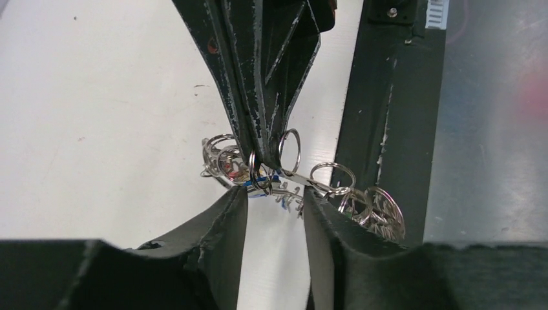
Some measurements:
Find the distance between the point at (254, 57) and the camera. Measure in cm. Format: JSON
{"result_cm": 10.5}
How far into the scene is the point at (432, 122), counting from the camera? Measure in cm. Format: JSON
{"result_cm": 38.1}
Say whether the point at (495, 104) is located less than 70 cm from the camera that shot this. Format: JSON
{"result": true}
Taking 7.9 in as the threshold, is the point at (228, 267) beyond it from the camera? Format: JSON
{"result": false}
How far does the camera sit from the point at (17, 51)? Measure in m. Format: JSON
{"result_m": 0.521}
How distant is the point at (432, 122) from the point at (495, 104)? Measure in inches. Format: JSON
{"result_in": 3.5}
